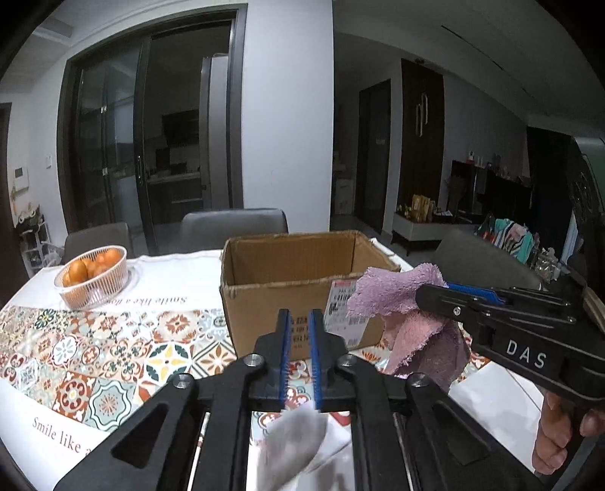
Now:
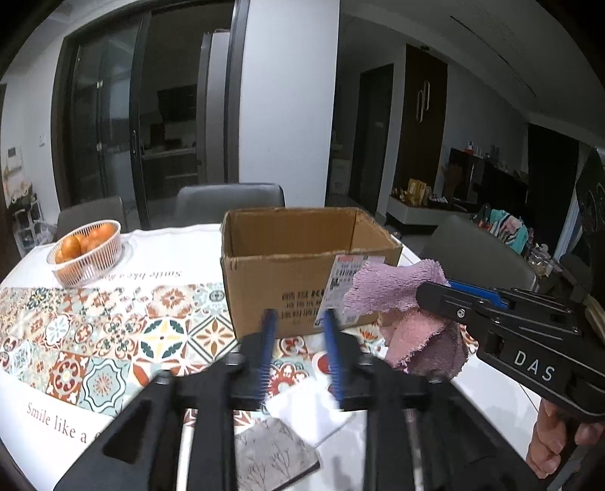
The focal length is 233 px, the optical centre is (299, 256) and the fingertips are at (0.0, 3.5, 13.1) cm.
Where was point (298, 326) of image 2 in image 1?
[299, 350]
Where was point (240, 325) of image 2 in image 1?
[241, 351]
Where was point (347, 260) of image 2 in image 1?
[344, 285]
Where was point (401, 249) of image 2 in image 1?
[398, 270]
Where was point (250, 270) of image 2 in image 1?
[248, 298]
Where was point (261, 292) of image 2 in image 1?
[259, 320]
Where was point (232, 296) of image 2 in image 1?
[233, 323]
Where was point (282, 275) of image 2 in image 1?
[280, 302]
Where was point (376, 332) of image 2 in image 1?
[379, 353]
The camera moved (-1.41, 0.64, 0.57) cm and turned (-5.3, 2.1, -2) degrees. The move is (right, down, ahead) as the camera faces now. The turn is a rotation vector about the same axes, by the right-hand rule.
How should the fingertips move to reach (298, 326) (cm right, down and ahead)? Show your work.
Match in image 1: (299, 350)
Lens distortion: small
With the camera's turn undone = (299, 350) rotated by (5.3, -2.1, 2) degrees = (288, 326)
Parallax in x = 288 - 298 = -10 px
Pixels from centre = 288 - 299 = -11 px
Depth = (focal length * move right - pixels from centre * move ahead) / parallax = (233 * (-1.41) - (-11) * 0.57) / (-10) = (-328.53 - (-6.27)) / (-10) = -322.26 / (-10) = 32.2 cm
Right of the camera ≈ -0.2 cm
Down from the camera ≈ 9.9 cm
From the fingertips = (right, down, depth) - fingertips = (-0.2, 9.9, 32.2) - (0.0, 3.5, 13.1) = (-0.2, 6.4, 19.1) cm
Between the fingers? no
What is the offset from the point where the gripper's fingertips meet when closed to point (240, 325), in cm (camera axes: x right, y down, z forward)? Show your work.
Match in image 1: (241, 351)
Lens distortion: small
With the camera's turn undone = (241, 351) rotated by (5.3, -2.1, 2) degrees = (231, 325)
Parallax in x = 231 - 240 = -9 px, too small to triangulate
Depth ≈ 29.6 cm
Right of the camera ≈ -8.0 cm
Down from the camera ≈ 9.3 cm
From the fingertips = (right, down, depth) - fingertips = (-8.0, 9.3, 29.6) - (0.0, 3.5, 13.1) = (-8.0, 5.8, 16.5) cm
Between the fingers? no
